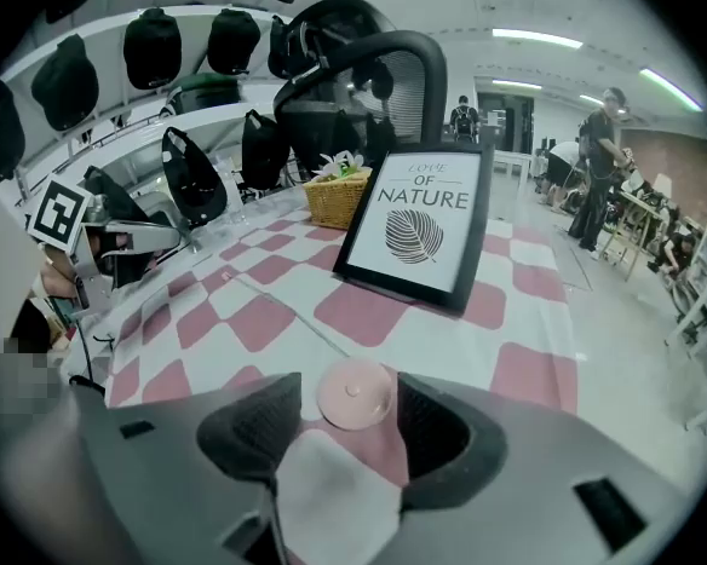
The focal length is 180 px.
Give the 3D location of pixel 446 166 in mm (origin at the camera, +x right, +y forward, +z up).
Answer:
(111, 185, 138)

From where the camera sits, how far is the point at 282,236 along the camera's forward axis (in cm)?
37.8

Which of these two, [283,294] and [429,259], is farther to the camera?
[283,294]

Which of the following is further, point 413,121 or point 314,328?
point 413,121

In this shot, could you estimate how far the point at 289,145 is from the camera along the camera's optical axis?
47.5 cm

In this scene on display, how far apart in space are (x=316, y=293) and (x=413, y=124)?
38.0 cm

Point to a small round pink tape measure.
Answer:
[355, 395]

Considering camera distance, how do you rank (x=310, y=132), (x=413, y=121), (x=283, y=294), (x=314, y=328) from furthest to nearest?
(x=310, y=132), (x=413, y=121), (x=283, y=294), (x=314, y=328)

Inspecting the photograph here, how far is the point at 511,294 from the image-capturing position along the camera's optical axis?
0.526 feet

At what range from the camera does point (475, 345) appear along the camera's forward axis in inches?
5.11

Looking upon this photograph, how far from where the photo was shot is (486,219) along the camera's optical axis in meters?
0.152

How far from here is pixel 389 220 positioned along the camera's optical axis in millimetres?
206

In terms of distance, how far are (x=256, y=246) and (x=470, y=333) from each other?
404mm

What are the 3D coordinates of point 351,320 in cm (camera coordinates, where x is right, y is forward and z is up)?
(-0.2, 17.2, -3.6)

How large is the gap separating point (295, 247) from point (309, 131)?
36.7cm

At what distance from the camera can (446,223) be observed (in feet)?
0.567

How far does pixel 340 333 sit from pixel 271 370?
6.9cm

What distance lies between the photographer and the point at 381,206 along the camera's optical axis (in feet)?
0.707
